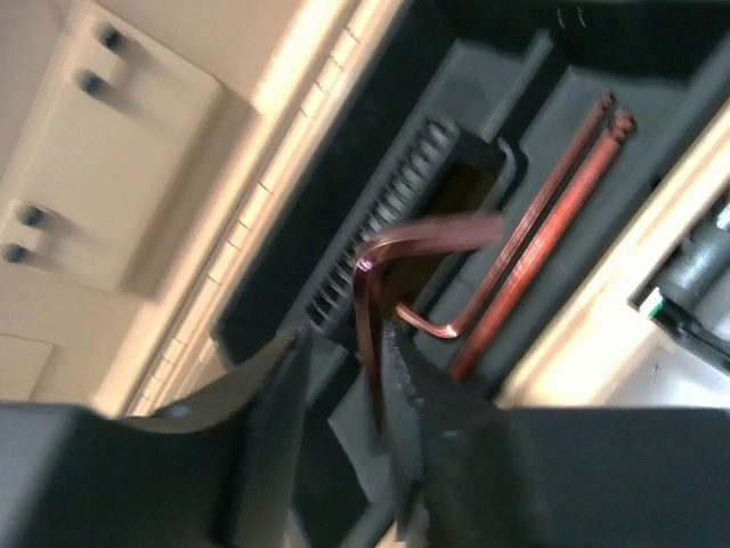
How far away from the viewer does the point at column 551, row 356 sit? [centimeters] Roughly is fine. 16 centimeters or so.
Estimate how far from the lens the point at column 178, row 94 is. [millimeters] I'd estimate 284 millimeters.
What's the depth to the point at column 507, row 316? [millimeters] About 211 millimeters.
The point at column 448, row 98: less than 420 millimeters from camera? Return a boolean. true
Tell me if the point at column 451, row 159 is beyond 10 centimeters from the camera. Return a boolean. true
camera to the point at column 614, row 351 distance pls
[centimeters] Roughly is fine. Around 14 centimeters.
